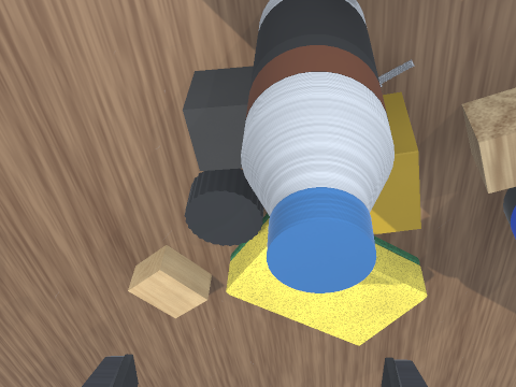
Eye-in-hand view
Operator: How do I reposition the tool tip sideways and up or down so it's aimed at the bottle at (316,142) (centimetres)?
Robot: 1.6 centimeters to the right, 4.7 centimeters up.
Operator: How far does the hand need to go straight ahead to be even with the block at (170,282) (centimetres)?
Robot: 17.4 centimeters.
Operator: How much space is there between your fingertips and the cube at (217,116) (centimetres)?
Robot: 13.3 centimeters.
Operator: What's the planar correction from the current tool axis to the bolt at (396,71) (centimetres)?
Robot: 6.0 centimeters to the right, 3.6 centimeters up.
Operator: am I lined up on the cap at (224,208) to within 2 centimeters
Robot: No.
